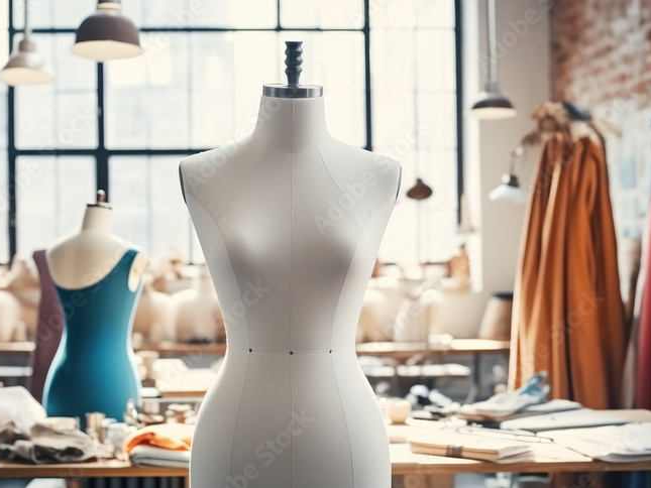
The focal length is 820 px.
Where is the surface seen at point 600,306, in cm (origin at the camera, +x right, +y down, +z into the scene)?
(114, 26, 345)

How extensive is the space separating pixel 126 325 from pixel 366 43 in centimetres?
391

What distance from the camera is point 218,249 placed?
1577 millimetres

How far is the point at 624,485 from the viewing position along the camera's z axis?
8.62 ft

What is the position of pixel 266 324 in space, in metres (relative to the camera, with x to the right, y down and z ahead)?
(-0.11, 0.15, 1.55)

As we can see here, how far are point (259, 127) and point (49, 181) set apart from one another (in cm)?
446

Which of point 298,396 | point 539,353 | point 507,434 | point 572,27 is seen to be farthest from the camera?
point 572,27

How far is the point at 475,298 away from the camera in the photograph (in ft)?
18.4

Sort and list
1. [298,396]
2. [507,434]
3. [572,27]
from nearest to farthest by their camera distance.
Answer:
1. [298,396]
2. [507,434]
3. [572,27]

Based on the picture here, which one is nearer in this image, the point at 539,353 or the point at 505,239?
the point at 539,353

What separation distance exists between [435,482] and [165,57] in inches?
168

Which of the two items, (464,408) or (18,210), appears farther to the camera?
(18,210)

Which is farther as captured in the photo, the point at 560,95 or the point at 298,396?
the point at 560,95

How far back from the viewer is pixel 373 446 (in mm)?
1575

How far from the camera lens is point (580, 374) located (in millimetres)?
3417

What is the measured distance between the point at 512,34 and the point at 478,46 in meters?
0.24

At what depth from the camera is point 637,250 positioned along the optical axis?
3834mm

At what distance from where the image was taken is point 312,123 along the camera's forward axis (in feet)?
5.33

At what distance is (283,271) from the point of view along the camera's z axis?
1.55 m

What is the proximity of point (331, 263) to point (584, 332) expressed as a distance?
216cm

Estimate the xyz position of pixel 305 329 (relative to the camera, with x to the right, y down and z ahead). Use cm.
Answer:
(-4, 16, 155)

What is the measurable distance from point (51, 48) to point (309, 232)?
189 inches

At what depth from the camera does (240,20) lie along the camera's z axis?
5.84 metres
